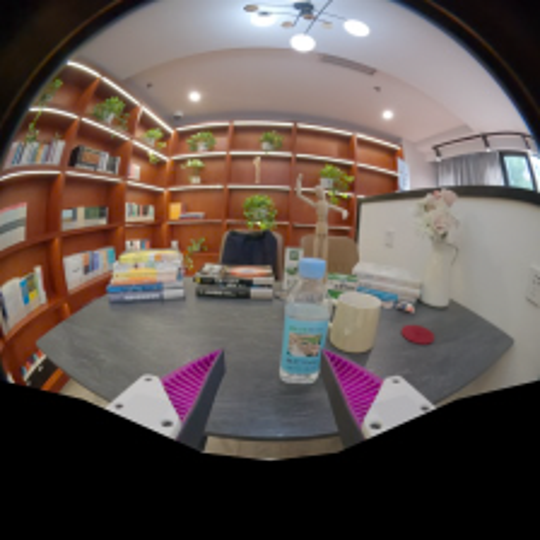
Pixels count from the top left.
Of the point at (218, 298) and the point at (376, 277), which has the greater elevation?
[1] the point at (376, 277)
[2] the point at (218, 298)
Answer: [1] the point at (376, 277)
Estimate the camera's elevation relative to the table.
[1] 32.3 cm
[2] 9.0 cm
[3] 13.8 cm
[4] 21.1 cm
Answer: [4] 21.1 cm
